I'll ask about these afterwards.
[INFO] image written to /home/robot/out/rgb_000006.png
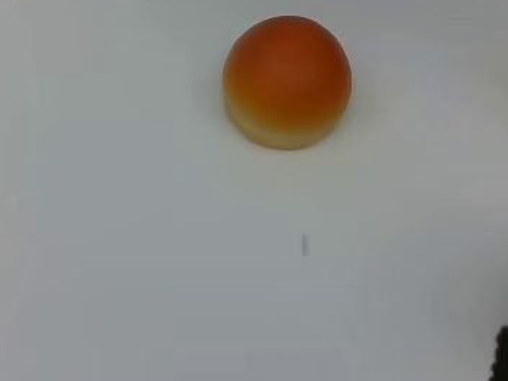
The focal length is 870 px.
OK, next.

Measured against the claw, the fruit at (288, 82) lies right.
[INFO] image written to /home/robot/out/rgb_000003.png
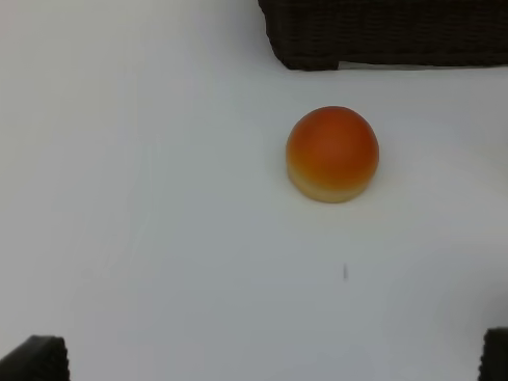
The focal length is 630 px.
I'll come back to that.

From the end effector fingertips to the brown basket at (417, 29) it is 41.1 centimeters.
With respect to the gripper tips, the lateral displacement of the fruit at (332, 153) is 5.0 centimeters right.
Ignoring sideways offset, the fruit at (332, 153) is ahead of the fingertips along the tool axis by 30.0 centimeters.
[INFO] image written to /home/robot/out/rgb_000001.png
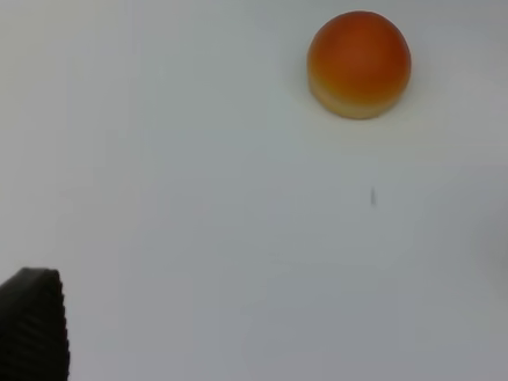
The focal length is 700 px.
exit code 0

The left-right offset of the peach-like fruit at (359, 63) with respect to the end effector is 5.0 centimeters right.
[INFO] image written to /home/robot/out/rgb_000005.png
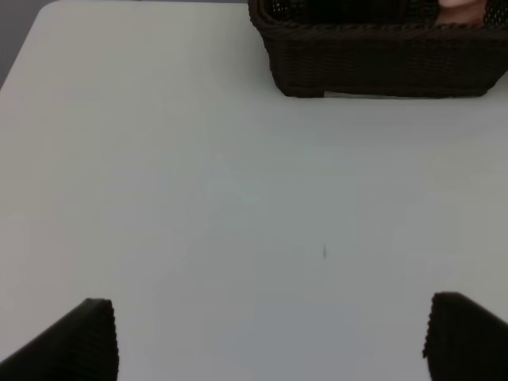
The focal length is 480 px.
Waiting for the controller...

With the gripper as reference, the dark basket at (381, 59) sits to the right.
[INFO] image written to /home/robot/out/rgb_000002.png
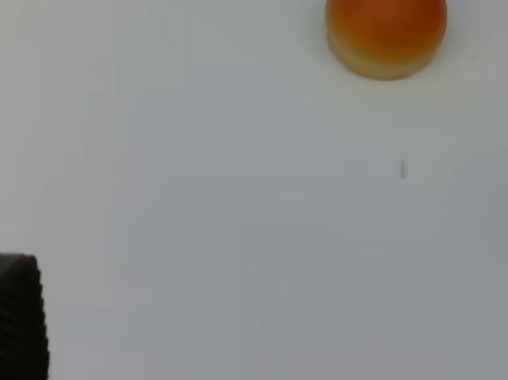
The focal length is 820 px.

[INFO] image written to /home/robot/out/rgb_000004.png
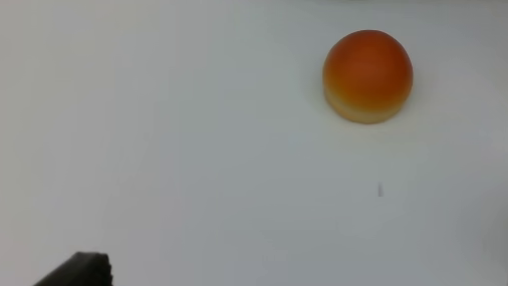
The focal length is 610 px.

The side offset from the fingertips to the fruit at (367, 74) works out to 5.0 centimeters right.
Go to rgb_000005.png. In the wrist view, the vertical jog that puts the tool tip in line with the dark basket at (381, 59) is 1.1 centimeters up.
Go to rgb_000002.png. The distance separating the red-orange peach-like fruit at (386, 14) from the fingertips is 31.0 centimeters.
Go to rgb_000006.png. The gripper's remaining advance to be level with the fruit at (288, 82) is 30.0 centimeters.
